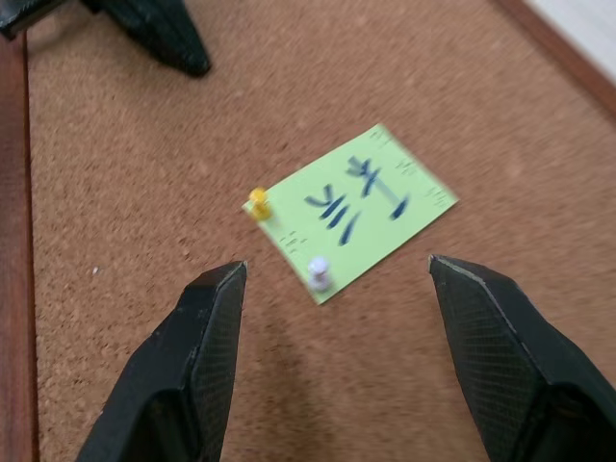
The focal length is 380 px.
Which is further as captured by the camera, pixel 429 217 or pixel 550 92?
pixel 550 92

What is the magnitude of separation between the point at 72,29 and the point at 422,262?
0.220m

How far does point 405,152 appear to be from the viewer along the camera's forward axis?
0.549 ft

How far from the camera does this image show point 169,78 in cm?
18.7

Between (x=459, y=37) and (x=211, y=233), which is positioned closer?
(x=211, y=233)

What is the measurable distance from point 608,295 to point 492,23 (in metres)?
0.162

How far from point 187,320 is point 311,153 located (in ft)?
0.362

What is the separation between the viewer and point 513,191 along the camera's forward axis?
0.159 meters

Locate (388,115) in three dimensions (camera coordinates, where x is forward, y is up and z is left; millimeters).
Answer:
(178, 56, -41)

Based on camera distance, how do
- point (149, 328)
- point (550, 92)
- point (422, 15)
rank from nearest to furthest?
1. point (149, 328)
2. point (550, 92)
3. point (422, 15)

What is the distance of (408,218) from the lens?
0.151 m

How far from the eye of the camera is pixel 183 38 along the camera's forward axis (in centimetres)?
18.3

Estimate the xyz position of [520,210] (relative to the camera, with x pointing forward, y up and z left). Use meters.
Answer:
(0.154, 0.009, -0.090)

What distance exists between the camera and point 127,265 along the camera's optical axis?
0.460ft

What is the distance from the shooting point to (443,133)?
173mm

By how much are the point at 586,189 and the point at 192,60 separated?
7.47 inches

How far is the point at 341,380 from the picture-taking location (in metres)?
0.123

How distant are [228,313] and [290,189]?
0.259 ft

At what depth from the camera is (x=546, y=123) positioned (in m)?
0.177

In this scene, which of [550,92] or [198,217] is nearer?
[198,217]

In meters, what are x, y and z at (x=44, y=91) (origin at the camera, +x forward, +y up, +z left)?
(0.181, 0.069, 0.126)

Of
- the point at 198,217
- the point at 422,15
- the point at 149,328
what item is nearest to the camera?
the point at 149,328

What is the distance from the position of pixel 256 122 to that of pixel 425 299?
10.7 centimetres
